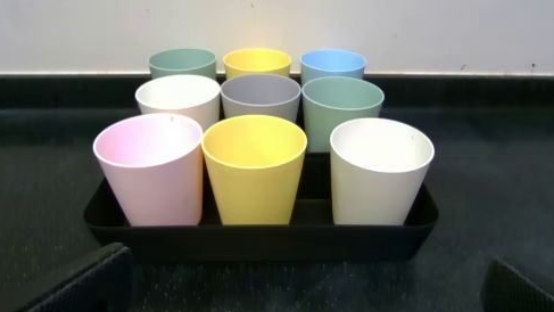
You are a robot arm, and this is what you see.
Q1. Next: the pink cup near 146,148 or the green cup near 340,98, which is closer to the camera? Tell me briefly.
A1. Closer: the pink cup

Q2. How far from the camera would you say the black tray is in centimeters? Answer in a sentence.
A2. I'd say 27.3 centimeters.

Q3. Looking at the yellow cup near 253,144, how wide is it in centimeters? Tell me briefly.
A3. About 6.5 centimeters.

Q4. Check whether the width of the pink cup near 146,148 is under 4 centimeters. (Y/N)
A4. N.

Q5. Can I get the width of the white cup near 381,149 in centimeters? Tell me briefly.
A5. Roughly 6.5 centimeters.

